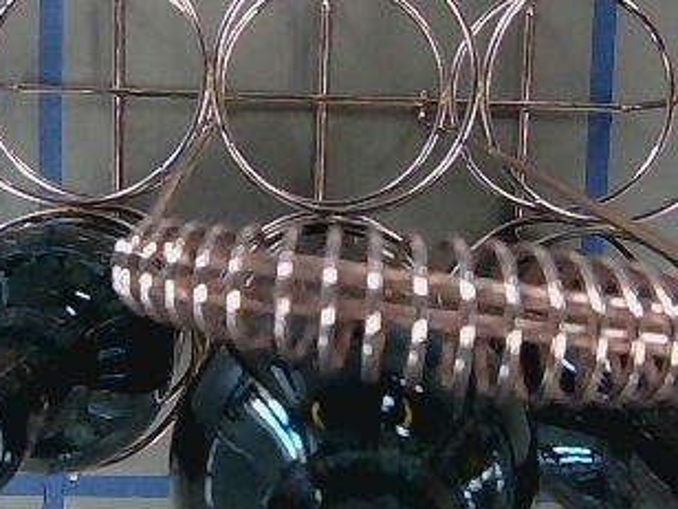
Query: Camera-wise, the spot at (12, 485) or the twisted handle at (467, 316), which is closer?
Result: twisted handle at (467, 316)
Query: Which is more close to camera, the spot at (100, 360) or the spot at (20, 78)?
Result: spot at (100, 360)
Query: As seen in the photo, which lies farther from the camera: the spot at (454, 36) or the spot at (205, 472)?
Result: spot at (454, 36)
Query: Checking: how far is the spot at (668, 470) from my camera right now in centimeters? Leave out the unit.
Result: 23.5
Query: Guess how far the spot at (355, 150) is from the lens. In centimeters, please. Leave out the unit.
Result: 44.2
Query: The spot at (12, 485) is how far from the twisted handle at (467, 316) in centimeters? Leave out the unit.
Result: 37.7
